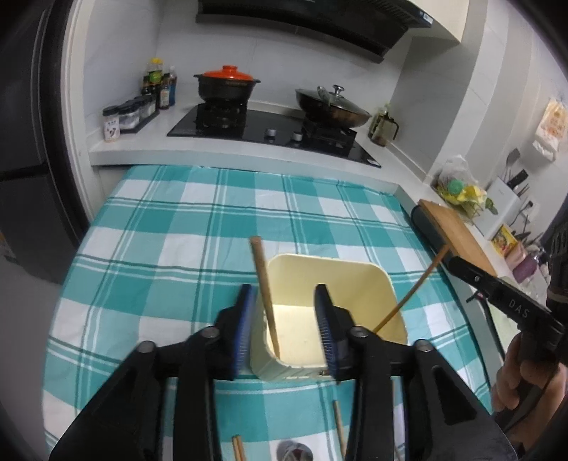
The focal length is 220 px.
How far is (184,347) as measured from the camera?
2.74 inches

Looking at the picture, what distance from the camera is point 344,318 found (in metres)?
0.094

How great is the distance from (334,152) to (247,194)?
0.369 meters

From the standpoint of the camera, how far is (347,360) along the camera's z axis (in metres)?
0.071

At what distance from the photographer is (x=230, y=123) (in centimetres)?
67.2

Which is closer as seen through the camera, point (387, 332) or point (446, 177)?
point (387, 332)

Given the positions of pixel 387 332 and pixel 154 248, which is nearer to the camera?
pixel 387 332

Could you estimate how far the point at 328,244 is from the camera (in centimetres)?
45.3

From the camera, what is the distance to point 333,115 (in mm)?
666

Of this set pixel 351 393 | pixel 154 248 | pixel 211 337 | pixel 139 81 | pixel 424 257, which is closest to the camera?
pixel 211 337

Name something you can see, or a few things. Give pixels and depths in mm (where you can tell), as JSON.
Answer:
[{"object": "cream square holder", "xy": [376, 284], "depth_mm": 261}, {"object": "brown chopstick", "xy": [265, 298]}, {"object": "teal checked tablecloth", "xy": [178, 248], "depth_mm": 355}]

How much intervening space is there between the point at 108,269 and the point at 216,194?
0.290m

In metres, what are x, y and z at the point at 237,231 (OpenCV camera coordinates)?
(-0.086, -0.006, 0.419)

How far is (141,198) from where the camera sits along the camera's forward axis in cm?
41.8

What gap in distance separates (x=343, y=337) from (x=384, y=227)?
53.9 centimetres

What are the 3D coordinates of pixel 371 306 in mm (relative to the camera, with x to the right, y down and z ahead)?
(120, 96, 264)

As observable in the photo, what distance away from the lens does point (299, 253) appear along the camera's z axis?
41.8 centimetres

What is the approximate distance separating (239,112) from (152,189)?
0.439 meters
